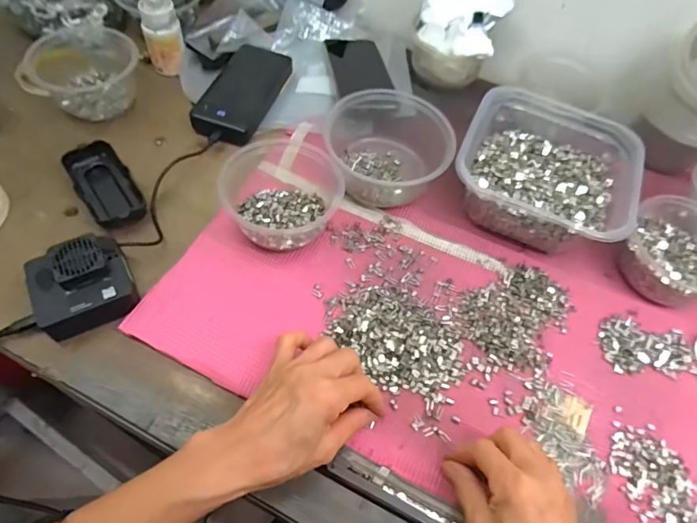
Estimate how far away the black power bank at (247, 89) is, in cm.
57.3
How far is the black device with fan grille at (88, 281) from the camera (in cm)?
41.2
